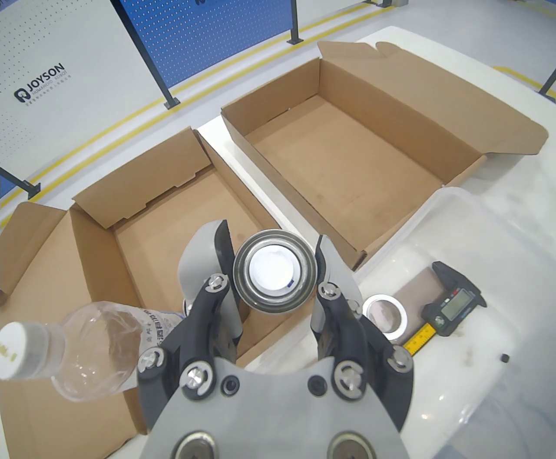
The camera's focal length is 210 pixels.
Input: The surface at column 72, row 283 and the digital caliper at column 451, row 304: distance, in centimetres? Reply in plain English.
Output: distance from the surface at column 72, row 283 to the digital caliper at column 451, row 304 is roughly 45 centimetres
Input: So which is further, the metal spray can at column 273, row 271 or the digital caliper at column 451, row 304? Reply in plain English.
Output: Looking at the metal spray can at column 273, row 271 and the digital caliper at column 451, row 304, the one further back is the digital caliper.
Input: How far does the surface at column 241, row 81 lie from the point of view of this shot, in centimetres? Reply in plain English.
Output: Measured from the camera, the surface at column 241, row 81 is 185 centimetres away.
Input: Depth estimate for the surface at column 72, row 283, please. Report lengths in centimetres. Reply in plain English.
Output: From the viewpoint of this photo, the surface at column 72, row 283 is 24 centimetres away.
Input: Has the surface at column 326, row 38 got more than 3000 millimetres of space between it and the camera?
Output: no
